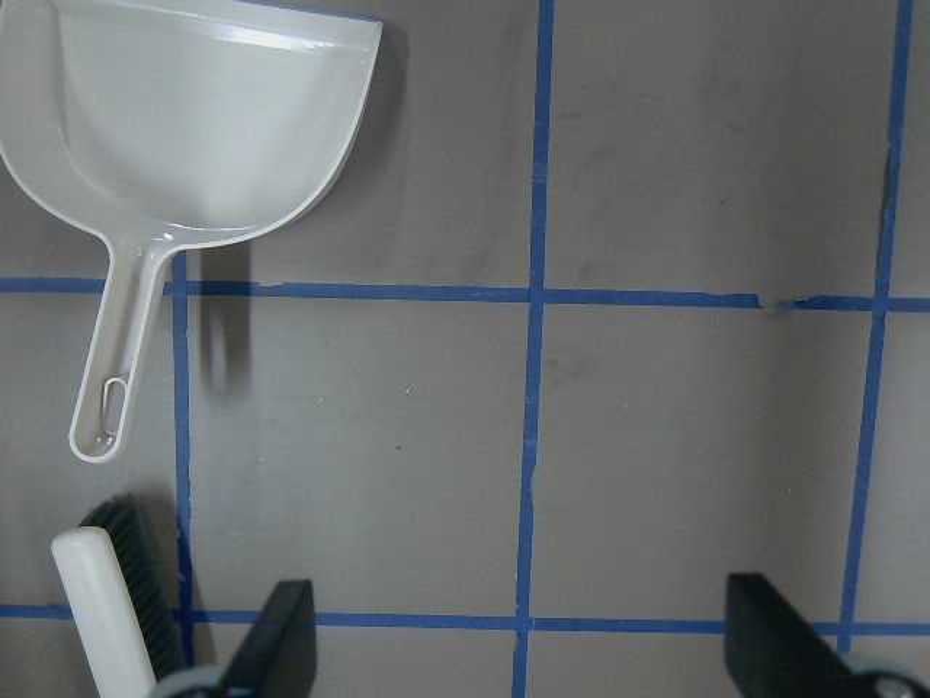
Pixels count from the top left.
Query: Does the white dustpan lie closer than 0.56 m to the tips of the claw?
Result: Yes.
